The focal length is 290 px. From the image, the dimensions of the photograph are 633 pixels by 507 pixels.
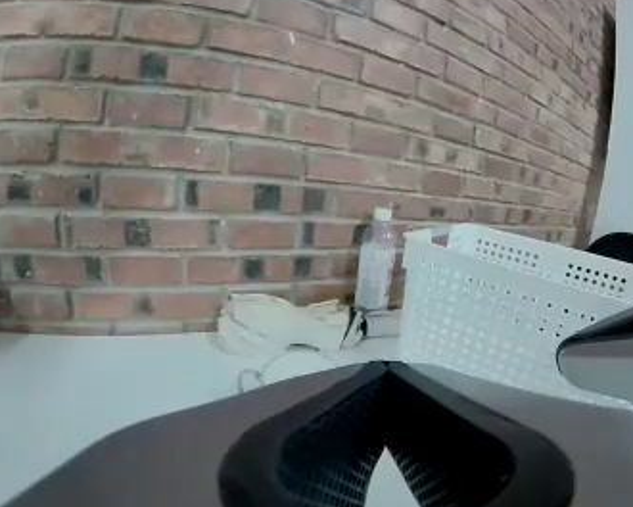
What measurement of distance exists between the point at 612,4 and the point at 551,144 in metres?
0.908

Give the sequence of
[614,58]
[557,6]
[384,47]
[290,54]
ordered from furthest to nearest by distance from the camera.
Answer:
[614,58] > [557,6] > [384,47] > [290,54]

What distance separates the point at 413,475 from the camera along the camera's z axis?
0.281 feet

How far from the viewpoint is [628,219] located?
24.26 inches

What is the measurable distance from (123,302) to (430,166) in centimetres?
59.4

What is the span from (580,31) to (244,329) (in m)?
1.272

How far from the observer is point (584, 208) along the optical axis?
0.803m

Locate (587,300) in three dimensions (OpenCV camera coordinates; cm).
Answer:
(25.7, 5.4, 20.4)

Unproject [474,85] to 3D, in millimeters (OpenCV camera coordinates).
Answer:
(329, -363, 495)

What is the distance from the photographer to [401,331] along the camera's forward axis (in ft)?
1.301

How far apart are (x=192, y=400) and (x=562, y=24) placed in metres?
1.245

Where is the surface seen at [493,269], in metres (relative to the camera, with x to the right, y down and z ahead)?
(0.189, 0.022, 0.275)

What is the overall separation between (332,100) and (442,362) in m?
0.427

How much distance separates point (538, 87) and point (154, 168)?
892mm

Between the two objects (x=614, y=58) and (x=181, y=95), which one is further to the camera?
(x=614, y=58)

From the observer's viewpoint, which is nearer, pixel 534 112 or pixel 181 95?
pixel 181 95

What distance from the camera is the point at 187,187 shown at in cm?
41.5

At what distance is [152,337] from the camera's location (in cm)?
45.9

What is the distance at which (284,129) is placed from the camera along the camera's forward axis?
0.427 meters

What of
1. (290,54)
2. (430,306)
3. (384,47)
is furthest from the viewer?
(384,47)

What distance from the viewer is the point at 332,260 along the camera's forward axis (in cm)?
52.7

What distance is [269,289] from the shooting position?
50.7cm
